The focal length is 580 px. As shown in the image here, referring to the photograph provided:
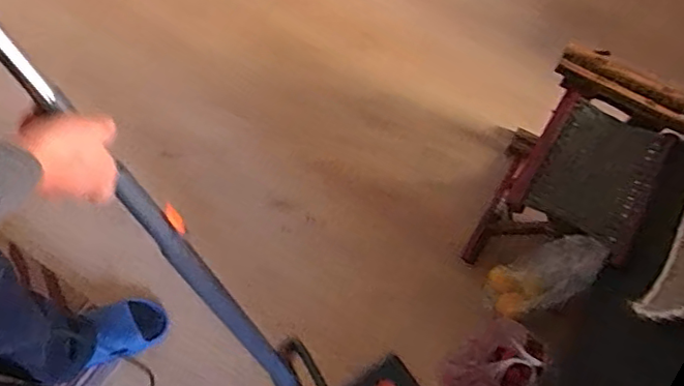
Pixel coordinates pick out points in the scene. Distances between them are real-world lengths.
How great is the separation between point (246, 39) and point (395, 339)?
0.892 m

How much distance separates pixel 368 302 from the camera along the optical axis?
1.249 metres

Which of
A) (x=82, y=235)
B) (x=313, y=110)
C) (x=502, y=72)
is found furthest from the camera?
(x=502, y=72)

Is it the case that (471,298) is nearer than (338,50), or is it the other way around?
(471,298)

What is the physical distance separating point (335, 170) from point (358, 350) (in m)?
0.433

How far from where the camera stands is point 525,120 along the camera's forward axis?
150.5 centimetres

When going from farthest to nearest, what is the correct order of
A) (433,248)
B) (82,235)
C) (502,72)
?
(502,72) > (433,248) > (82,235)

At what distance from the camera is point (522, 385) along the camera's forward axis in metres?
1.159

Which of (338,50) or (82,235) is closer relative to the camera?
(82,235)

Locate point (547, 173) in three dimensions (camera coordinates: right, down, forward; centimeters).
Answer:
(41.8, -4.0, 119.1)

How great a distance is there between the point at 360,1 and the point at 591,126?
0.770 m

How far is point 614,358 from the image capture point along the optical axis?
1098 mm

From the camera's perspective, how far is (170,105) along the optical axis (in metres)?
1.484

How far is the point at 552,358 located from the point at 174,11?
1318 mm

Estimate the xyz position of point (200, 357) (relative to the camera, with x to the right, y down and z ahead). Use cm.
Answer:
(-29.4, 34.1, 120.2)

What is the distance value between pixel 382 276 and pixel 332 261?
0.115m

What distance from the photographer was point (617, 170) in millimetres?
1148

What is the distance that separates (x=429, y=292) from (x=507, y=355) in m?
0.218

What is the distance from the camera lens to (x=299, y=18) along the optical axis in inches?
62.89

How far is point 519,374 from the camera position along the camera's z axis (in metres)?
1.163

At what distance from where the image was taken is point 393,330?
4.000 ft

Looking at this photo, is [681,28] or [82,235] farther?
[681,28]

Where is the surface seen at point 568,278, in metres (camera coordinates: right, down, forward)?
(0.455, 0.172, 1.183)
